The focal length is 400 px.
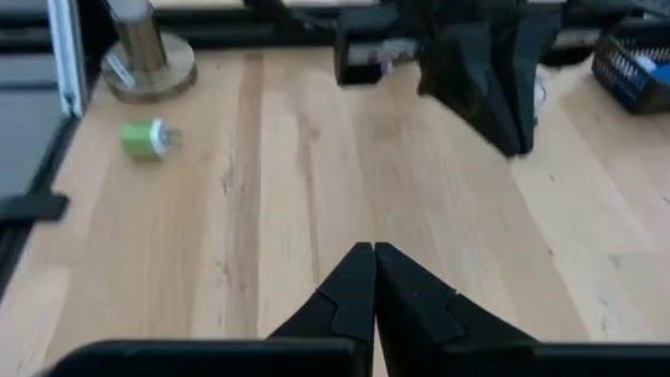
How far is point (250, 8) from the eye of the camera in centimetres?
45.9

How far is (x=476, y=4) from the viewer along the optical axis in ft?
0.782

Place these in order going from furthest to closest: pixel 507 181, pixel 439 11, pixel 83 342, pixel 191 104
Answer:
pixel 191 104, pixel 507 181, pixel 83 342, pixel 439 11

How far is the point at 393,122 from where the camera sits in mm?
418

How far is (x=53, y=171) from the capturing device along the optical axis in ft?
1.171

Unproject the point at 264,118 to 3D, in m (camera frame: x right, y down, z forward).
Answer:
(-0.073, -0.072, 0.415)

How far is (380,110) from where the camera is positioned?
0.428m

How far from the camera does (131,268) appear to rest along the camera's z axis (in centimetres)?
30.3

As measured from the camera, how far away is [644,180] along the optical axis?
1.247 feet

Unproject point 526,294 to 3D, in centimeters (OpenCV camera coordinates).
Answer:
(14.5, 8.0, 30.3)

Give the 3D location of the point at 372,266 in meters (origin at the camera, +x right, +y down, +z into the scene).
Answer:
(0.008, 0.017, 0.088)

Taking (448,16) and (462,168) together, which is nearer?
(448,16)

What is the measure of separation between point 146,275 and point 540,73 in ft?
1.556

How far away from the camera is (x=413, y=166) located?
38.0 cm

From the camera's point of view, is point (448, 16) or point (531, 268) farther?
point (531, 268)

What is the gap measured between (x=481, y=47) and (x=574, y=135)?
249 mm

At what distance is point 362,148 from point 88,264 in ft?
0.827

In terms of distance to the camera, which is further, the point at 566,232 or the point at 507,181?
the point at 507,181

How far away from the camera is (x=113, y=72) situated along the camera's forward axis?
16.50 inches

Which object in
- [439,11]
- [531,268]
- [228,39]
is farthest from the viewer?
[228,39]

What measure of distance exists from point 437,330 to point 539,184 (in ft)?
1.171

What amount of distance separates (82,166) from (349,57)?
10.81 inches

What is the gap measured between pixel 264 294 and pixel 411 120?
0.235 meters
